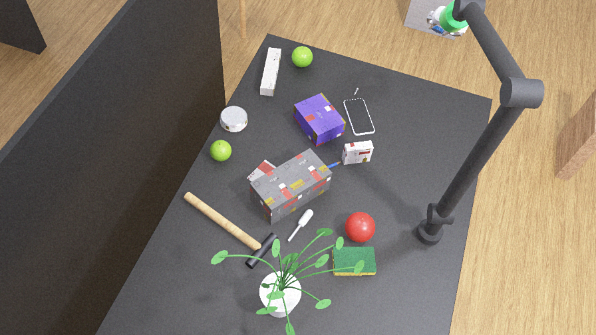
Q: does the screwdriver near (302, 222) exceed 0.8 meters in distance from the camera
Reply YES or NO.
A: YES
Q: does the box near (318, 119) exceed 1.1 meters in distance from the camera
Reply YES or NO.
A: YES
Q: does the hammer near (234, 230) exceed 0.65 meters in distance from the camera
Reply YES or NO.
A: YES
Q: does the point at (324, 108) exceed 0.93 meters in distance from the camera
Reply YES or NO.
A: YES
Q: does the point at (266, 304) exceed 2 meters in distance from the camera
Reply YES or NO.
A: NO
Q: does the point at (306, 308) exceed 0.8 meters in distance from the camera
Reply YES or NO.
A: YES
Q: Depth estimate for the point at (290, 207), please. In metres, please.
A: Approximately 1.44 meters
